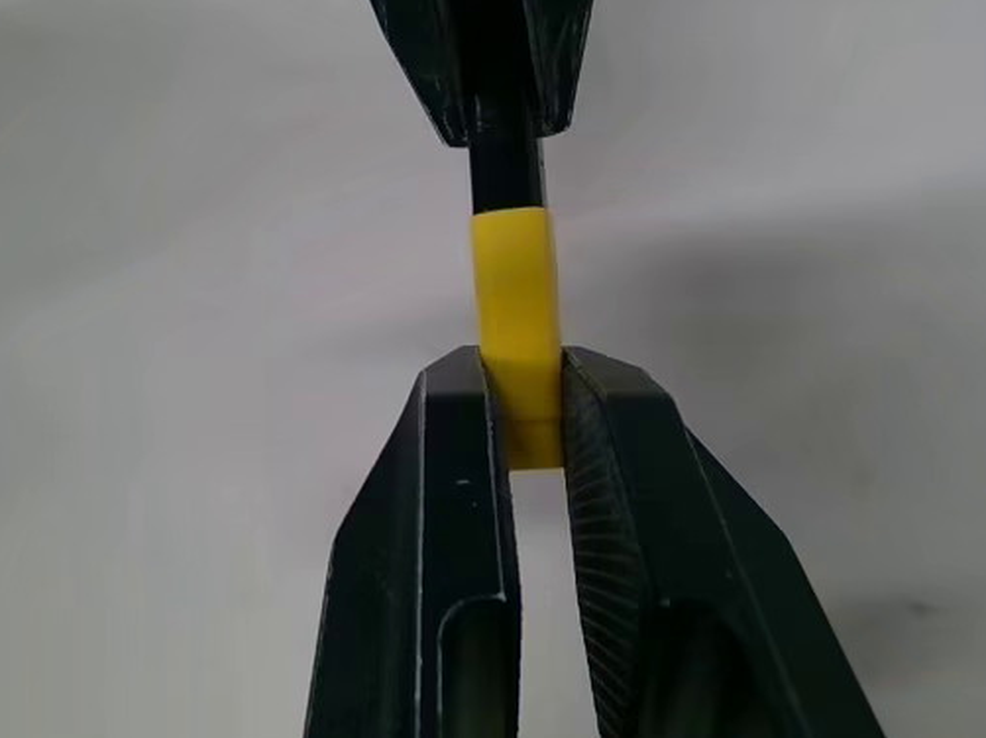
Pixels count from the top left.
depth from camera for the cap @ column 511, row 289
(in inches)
about 3.6 in
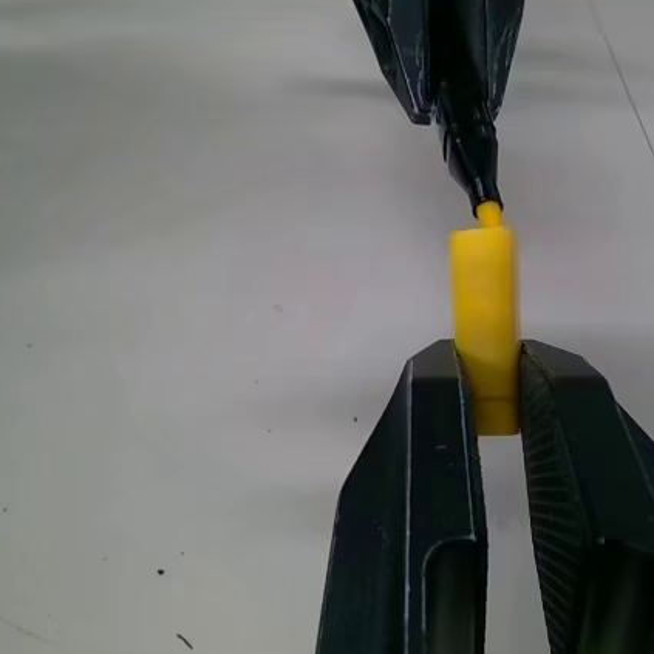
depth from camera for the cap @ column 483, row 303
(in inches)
about 3.6 in
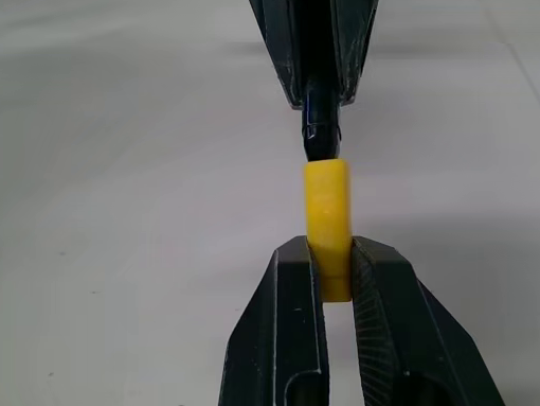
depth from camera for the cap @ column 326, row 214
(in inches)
about 3.7 in
